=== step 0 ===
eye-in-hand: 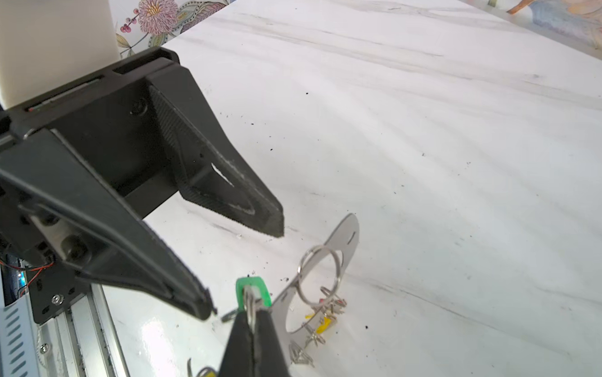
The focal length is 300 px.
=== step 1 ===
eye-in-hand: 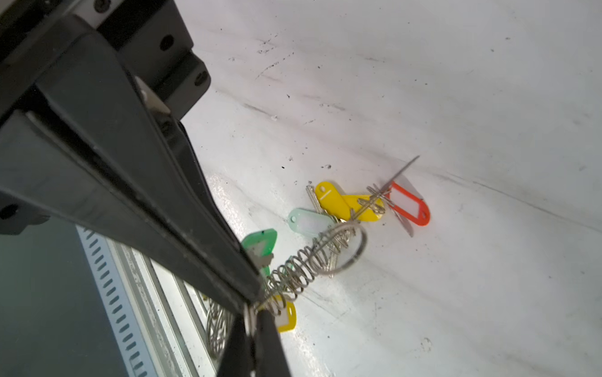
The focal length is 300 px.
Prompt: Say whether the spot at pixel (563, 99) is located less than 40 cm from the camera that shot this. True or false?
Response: True

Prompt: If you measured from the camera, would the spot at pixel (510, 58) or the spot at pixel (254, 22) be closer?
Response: The spot at pixel (510, 58)

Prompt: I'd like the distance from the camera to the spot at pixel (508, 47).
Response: 27.8 cm

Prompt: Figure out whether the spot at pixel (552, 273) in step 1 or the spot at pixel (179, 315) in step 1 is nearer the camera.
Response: The spot at pixel (552, 273) in step 1

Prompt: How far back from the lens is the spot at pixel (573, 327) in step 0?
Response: 33.4 cm

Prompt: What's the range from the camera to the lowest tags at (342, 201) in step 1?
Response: 30.2 cm

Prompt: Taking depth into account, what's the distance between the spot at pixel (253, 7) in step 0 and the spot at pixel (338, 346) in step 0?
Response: 57.9 cm

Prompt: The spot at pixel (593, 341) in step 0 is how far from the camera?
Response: 32.9 cm

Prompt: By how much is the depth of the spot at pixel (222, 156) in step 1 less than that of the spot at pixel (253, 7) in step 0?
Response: 26.0 cm

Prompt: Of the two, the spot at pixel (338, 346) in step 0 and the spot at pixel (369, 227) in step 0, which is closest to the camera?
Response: The spot at pixel (338, 346) in step 0

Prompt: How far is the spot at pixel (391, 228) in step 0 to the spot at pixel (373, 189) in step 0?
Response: 4.9 cm

